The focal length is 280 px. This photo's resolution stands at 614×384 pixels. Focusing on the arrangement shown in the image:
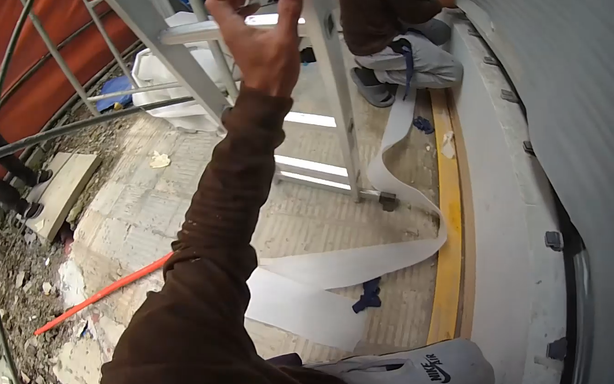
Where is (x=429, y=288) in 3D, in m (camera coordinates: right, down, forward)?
(0.404, 0.312, 0.820)

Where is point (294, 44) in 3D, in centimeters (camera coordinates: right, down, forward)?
(-0.9, -13.3, 23.0)

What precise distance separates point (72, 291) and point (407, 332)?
1.42 meters

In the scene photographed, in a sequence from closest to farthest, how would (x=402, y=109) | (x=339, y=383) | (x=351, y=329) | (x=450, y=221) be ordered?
(x=339, y=383), (x=351, y=329), (x=450, y=221), (x=402, y=109)

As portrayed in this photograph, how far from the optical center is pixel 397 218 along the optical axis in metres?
0.97

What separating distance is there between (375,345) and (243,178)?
2.308ft

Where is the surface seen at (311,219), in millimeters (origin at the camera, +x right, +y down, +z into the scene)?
(17, 101, 1028)

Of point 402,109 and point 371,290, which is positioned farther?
point 402,109

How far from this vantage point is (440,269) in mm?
844

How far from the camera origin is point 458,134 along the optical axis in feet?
3.77

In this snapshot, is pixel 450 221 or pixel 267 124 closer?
pixel 267 124

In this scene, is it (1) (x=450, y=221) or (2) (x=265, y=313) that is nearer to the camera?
(2) (x=265, y=313)

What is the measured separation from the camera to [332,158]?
115.5 cm

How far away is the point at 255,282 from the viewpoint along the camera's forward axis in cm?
85.2

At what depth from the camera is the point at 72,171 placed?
1.33 m

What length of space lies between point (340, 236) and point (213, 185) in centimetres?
72.1

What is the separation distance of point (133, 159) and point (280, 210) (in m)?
0.94

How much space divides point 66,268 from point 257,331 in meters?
1.09

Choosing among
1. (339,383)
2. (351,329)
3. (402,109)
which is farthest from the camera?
(402,109)

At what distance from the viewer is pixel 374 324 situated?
779 mm

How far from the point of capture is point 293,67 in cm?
25.2

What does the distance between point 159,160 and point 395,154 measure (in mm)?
1144

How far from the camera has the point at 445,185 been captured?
1023 millimetres
